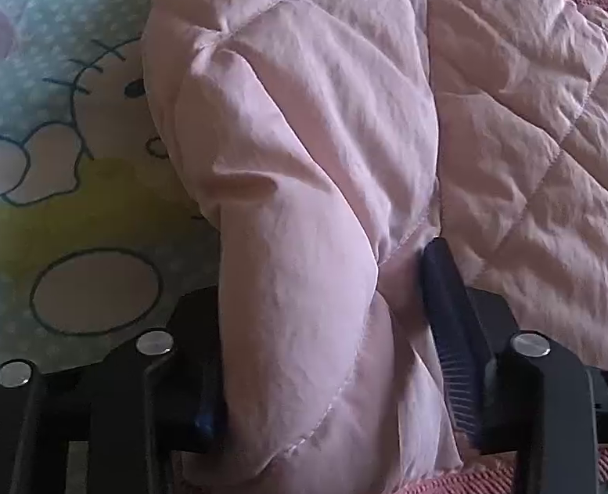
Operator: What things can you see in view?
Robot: I can see a pink quilted fabric item, a patterned cloth with a cartoon character on it, some reddish ribbed fabric and the black gripper fingers.
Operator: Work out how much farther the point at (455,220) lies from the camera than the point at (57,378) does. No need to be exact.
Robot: 4 centimetres.
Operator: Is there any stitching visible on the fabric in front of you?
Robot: Yes, there are lines of stitching on the pink fabric.
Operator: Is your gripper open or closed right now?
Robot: The gripper is open, with its fingers apart on either side of a fold of fabric.
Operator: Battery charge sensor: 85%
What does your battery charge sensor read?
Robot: 85%
